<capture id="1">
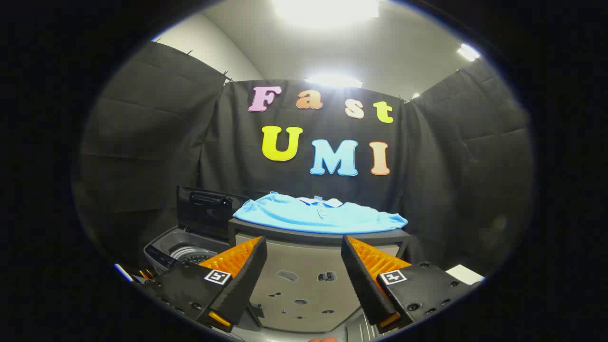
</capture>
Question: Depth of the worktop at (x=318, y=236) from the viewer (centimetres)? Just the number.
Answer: 26.9

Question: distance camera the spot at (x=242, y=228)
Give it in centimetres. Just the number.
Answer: 26.8

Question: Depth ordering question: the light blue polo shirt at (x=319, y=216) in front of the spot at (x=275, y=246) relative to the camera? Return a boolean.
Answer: False

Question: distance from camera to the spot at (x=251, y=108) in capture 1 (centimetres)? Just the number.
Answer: 115.5

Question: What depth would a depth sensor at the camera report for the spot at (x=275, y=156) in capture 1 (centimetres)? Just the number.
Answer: 121.9

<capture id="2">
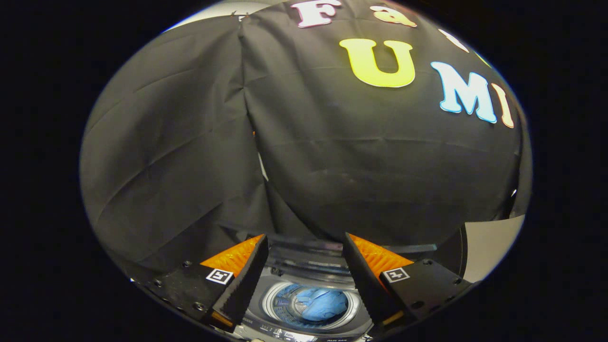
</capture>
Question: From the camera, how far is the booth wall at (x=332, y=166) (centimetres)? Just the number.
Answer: 69.3

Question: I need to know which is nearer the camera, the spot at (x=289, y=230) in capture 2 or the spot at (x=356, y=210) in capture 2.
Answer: spot at (x=356, y=210) in capture 2

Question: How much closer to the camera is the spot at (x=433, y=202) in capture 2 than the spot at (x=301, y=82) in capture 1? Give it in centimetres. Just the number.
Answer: 68.7

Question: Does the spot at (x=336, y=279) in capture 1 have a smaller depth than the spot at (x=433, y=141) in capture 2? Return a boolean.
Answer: True

